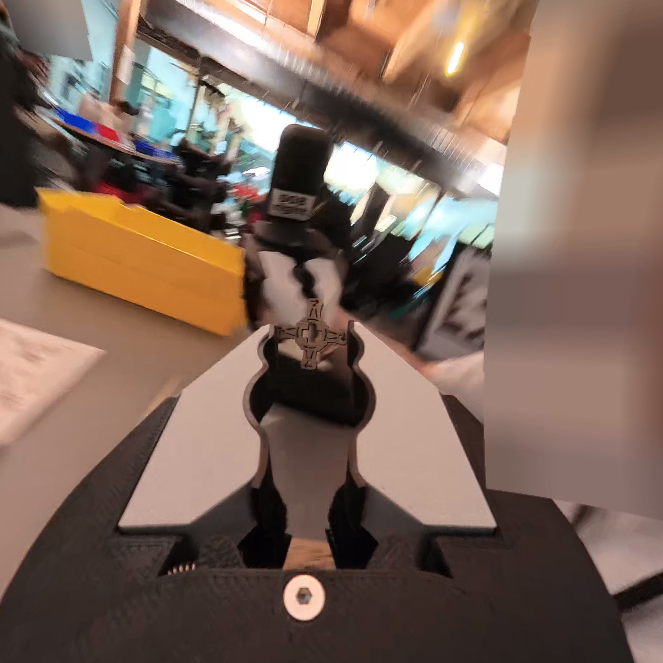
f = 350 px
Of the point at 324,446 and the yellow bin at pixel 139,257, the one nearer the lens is the point at 324,446.
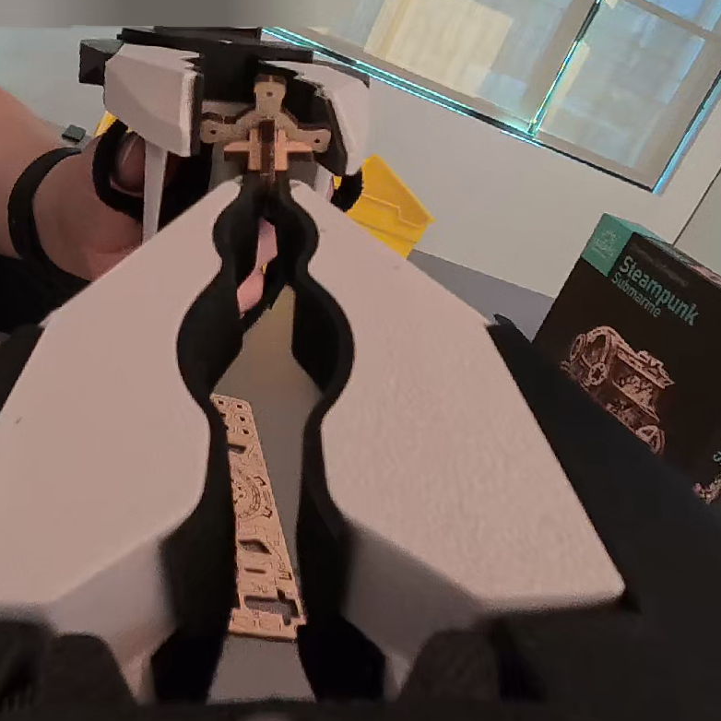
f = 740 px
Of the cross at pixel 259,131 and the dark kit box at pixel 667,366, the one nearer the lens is the cross.
